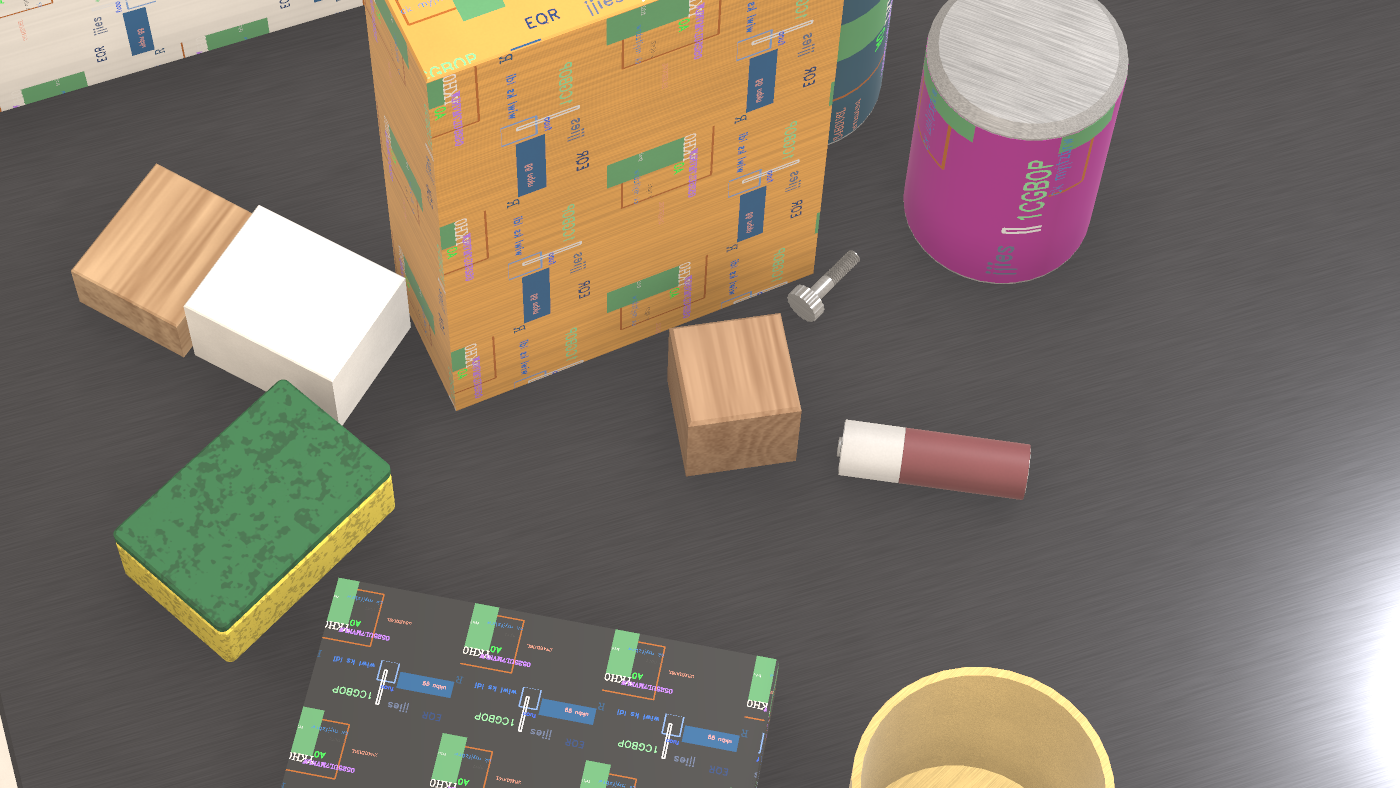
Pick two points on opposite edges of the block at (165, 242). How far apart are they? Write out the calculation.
Physical span ~ 6.1 cm
Edges: (123, 324), (196, 184)
Span in pixels = sqrt((196 - 123)**2 + (324 - 184)**2) = 158 px
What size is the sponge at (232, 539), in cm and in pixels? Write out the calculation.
Physical span ~ 9.2 cm
Edges: (163, 606), (347, 430)
Span in pixels = sqrt((347 - 163)**2 + (606 - 430)**2) = 255 px
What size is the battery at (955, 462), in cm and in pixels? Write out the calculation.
Physical span ~ 7.1 cm
Edges: (838, 446), (1028, 472)
Span in pixels = sqrt((1028 - 838)**2 + (472 - 446)**2) = 192 px
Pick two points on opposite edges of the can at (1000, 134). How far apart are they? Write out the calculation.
Physical span ~ 7.2 cm
Edges: (915, 121), (1107, 151)
Span in pixels = sqrt((1107 - 915)**2 + (151 - 121)**2) = 194 px
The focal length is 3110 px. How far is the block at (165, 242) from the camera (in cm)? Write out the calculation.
Depth = focal length * physical span / span in pixels = 3110 * 6.1 / 158 = 120.1 cm
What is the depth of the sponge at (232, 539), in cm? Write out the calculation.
Depth = focal length * physical span / span in pixels = 3110 * 9.2 / 255 = 112.2 cm
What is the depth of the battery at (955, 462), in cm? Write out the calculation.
Depth = focal length * physical span / span in pixels = 3110 * 7.1 / 192 = 115.0 cm
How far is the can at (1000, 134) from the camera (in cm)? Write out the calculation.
Depth = focal length * physical span / span in pixels = 3110 * 7.2 / 194 = 115.4 cm
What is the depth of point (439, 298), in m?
1.118
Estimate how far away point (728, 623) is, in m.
1.140
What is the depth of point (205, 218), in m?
1.190
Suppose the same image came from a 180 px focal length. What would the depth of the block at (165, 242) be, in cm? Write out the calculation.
Depth = focal length * physical span / span in pixels = 180 * 6.1 / 158 = 6.9 cm
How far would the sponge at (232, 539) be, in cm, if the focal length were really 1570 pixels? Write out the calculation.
Depth = focal length * physical span / span in pixels = 1570 * 9.2 / 255 = 56.6 cm
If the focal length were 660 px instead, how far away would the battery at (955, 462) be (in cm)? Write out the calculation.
Depth = focal length * physical span / span in pixels = 660 * 7.1 / 192 = 24.4 cm
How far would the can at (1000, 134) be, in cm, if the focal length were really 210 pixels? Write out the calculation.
Depth = focal length * physical span / span in pixels = 210 * 7.2 / 194 = 7.8 cm
